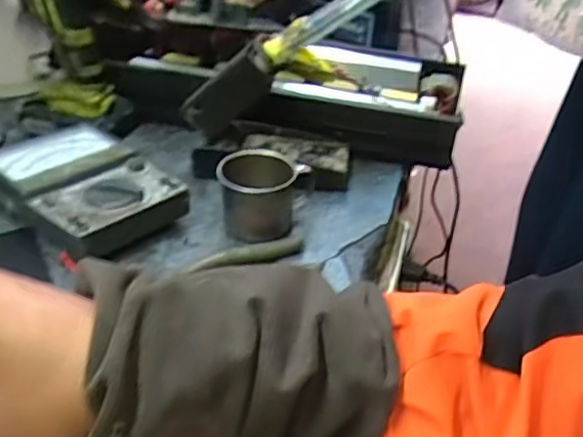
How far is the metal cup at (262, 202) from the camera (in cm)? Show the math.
Endpoints: (261, 149), (261, 242)
Physical size ≈ 8.6 cm
Size in the image = 242 - 149 = 93 px
Focal length ≈ 590 px
Depth = focal length * physical size / size in the image = 590 * 8.6 / 93 = 54.6 cm
